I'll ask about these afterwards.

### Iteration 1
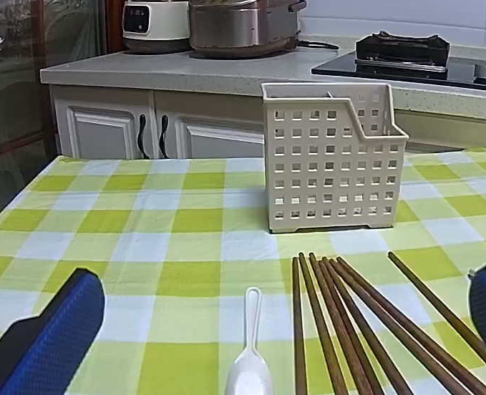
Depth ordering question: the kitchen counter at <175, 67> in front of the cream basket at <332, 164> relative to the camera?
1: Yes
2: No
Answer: 2
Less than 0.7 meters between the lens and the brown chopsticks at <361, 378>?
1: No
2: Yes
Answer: 2

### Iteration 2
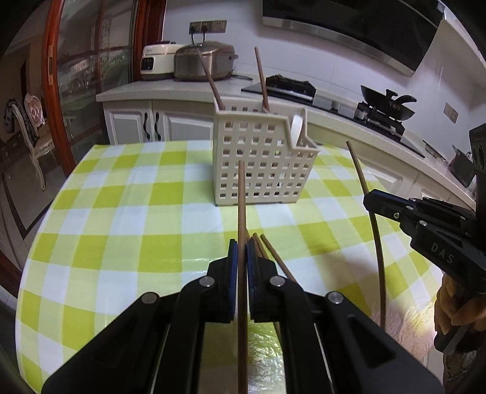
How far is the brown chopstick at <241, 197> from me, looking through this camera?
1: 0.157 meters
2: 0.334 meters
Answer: 1
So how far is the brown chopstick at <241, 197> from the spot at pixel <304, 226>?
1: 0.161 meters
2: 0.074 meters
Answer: 1
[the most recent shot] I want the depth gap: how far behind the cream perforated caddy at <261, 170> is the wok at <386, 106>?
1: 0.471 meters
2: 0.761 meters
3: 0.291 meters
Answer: 3
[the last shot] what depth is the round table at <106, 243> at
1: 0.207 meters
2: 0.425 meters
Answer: 1
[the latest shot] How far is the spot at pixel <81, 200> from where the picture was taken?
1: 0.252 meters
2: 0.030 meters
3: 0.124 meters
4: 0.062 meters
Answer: 1
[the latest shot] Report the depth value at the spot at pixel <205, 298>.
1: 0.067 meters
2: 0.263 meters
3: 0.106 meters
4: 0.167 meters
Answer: 1
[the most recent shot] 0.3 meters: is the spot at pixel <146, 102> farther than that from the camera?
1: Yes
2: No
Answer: 1
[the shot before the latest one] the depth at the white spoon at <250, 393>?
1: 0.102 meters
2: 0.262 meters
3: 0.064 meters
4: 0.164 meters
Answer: 2
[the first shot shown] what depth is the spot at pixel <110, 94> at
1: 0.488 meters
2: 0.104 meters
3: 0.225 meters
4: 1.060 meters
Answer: 4
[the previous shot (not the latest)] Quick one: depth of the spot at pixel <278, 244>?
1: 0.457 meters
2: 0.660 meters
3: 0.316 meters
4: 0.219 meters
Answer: 1
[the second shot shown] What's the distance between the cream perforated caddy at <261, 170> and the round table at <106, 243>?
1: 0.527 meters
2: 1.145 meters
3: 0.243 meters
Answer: 3
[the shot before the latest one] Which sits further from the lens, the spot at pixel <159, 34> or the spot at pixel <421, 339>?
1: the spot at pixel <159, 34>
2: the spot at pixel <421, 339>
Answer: 1
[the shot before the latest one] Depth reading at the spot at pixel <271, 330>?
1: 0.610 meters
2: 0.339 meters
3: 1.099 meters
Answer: 2
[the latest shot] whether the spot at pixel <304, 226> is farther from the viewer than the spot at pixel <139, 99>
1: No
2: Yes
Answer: 1
